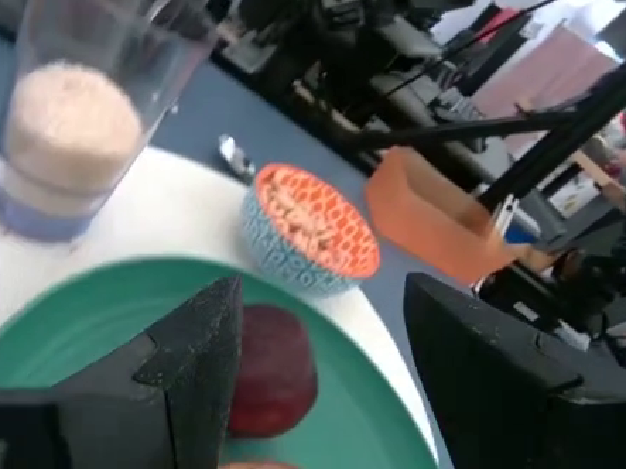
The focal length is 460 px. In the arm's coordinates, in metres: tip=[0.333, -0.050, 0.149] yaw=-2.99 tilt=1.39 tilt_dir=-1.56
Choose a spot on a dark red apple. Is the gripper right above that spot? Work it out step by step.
Dark red apple: at (273, 399)
Going straight down, the gripper lands: below the picture
Gap right in the picture ≈ 0.054 m
Gap up in the picture ≈ 0.050 m
Picture right, in the arm's axes = (cos(yaw), sin(yaw)) = (cos(-2.99), sin(-2.99)) = (-0.989, -0.151)
Picture up, in the arm's axes = (-sin(yaw), cos(yaw)) = (0.151, -0.989)
Move = gap right × picture right + gap up × picture up = 0.054 × (-0.989, -0.151) + 0.050 × (0.151, -0.989) = (-0.046, -0.058) m
Goal = tip + move = (0.333, -0.050) + (-0.046, -0.058) = (0.287, -0.108) m
Length of the move = √((-0.046)² + (-0.058)²) = 0.074 m
Lined up (within 0.02 m)? 0.074 ≥ 0.02, so no
